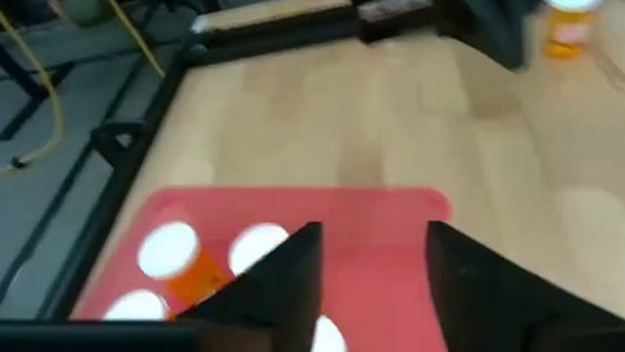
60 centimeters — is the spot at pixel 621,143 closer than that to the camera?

Yes

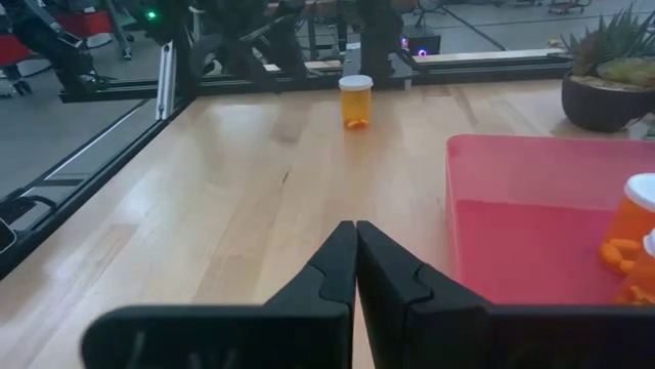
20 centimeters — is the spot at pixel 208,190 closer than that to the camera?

No

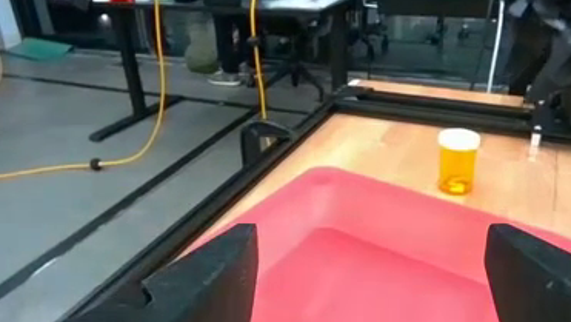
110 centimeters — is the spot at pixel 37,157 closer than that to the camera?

No

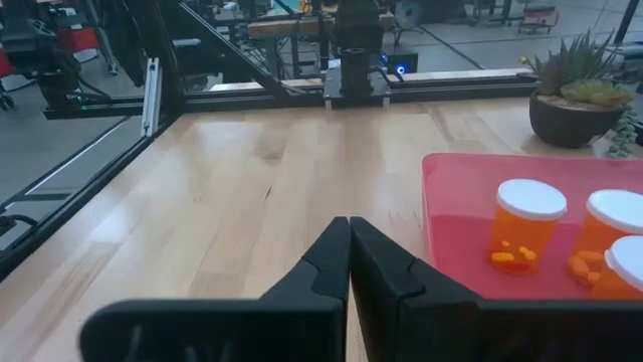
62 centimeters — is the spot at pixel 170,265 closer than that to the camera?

Yes

